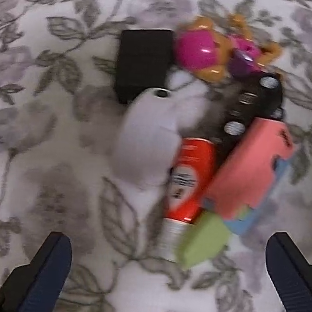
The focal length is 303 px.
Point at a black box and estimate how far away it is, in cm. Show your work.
Position in the image: (144, 64)
Edge pixels: (114, 67), (172, 67)
Apparent span = 172 - 114 = 58 px
Physical span ≈ 4.1 cm
Depth = focal length · physical span / apparent span = 303 · 4.1 / 58 = 21.4 cm
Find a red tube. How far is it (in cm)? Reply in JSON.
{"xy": [187, 182], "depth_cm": 18.2}
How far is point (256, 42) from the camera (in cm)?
24.0
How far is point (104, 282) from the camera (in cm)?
18.1
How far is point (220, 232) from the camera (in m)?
0.167
